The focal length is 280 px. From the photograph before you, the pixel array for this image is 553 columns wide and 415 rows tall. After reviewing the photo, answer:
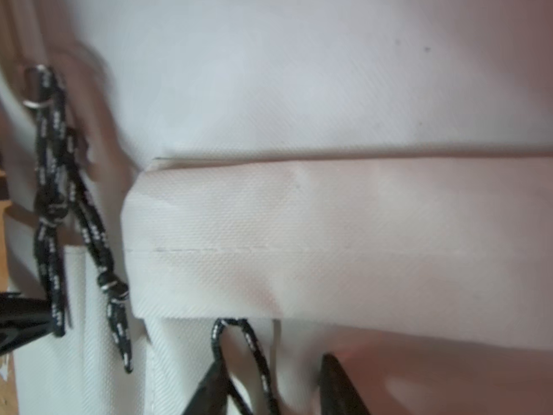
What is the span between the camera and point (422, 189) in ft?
0.251

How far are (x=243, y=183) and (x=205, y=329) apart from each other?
0.054 metres

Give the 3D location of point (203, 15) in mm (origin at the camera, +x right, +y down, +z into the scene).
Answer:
(-21, -52, 82)

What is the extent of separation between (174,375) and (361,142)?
0.320 feet

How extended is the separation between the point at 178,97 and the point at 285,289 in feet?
0.212

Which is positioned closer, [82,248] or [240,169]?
[240,169]

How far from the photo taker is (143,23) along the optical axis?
0.288 feet

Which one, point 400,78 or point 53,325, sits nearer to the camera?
point 400,78

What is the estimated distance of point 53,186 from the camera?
103 mm

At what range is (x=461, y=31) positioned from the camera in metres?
0.072

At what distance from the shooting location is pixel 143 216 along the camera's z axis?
0.289 ft

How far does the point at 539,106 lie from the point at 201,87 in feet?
0.298

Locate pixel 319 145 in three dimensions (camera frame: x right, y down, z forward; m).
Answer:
(0.012, -0.017, 0.081)

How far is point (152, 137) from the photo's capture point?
0.094m

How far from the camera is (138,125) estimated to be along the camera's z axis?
0.095m

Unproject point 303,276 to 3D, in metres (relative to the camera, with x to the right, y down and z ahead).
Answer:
(0.008, 0.019, 0.084)

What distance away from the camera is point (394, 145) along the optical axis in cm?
7.7

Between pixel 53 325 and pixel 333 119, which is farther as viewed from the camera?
pixel 53 325

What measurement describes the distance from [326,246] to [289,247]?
0.011m

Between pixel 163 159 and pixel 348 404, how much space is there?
0.086m

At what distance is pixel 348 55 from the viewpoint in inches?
2.96
